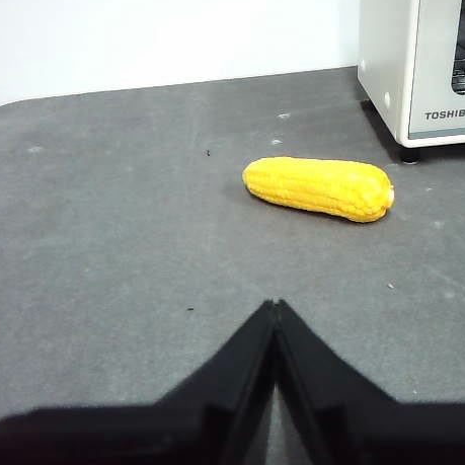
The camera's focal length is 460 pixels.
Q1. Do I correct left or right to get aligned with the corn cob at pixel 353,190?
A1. right

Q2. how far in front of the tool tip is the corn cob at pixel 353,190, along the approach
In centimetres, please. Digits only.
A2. 22.5

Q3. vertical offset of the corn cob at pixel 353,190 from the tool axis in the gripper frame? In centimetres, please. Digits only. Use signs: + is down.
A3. 2.7

